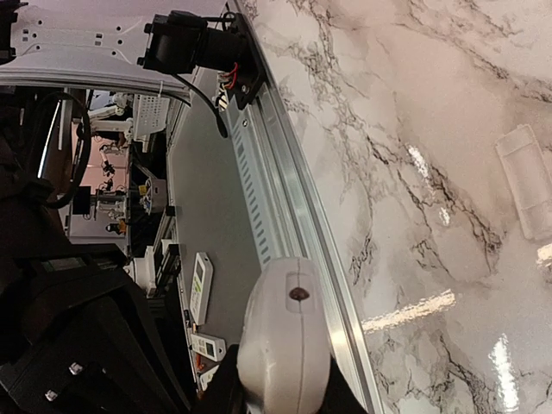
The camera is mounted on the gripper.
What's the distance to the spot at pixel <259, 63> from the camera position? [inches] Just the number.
14.1

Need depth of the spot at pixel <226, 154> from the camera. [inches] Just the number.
17.9

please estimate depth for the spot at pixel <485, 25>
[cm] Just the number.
12.3

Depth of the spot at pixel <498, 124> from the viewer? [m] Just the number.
0.125

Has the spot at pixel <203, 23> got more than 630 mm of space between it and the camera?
no

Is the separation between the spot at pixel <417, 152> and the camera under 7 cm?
no

